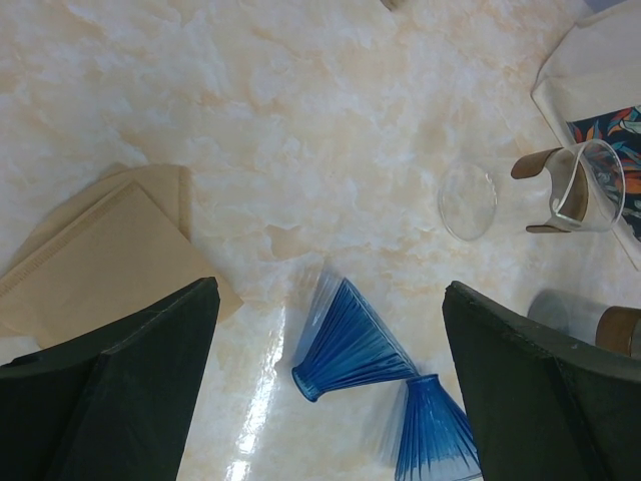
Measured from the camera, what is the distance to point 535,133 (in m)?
0.47

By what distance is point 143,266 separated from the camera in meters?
0.27

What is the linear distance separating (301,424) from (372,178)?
22.3 cm

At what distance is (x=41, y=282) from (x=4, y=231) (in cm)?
3.7

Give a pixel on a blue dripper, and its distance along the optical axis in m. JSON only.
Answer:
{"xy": [346, 346], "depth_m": 0.287}

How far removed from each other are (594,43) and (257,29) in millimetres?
382

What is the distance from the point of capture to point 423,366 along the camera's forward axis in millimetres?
388

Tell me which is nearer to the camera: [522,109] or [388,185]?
[388,185]

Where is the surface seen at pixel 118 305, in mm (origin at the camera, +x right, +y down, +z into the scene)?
(-141, 43, 264)

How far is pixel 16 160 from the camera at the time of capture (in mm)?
240

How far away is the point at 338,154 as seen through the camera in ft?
1.13

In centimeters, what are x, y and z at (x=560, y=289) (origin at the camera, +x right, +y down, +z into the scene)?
(29.8, 6.1, 49.2)

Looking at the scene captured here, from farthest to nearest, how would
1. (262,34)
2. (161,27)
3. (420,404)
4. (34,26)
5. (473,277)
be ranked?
(473,277)
(420,404)
(262,34)
(161,27)
(34,26)

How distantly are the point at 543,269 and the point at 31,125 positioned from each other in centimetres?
52.0

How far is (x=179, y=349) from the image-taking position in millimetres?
113

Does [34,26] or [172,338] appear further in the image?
[34,26]

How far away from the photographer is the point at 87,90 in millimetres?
258

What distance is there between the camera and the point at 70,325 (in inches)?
9.91
